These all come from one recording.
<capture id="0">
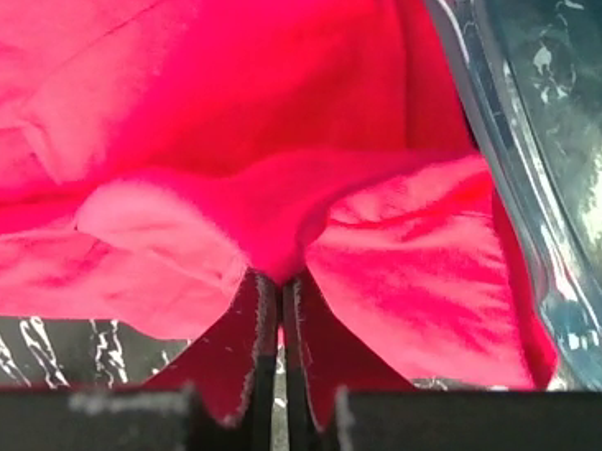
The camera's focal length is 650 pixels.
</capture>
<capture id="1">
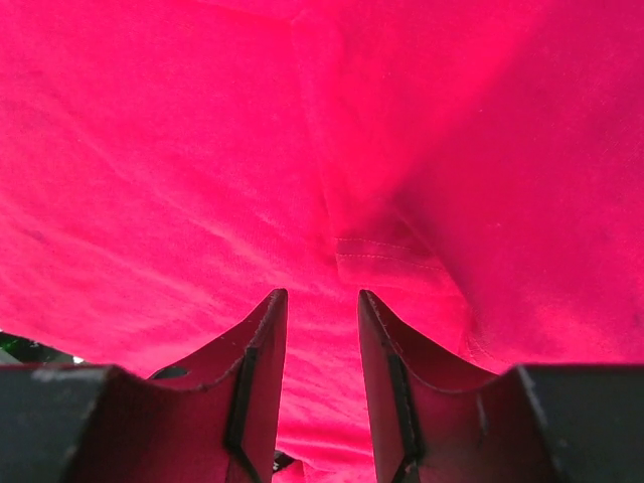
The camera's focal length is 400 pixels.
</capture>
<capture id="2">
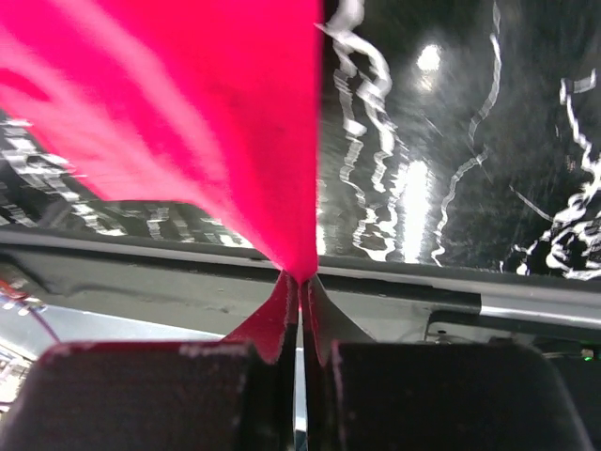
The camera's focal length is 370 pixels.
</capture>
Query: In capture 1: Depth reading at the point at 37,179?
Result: It's roughly 205 millimetres from the lens.
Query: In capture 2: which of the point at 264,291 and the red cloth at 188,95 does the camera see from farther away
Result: The point at 264,291 lies farther out.
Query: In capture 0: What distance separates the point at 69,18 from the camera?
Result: Somewhere near 277 millimetres.
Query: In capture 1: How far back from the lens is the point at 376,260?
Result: 158 millimetres from the camera.
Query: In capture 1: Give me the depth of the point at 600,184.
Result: About 121 millimetres.
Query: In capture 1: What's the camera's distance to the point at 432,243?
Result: Around 145 millimetres.
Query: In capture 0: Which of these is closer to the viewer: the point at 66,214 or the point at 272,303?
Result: The point at 272,303 is closer.
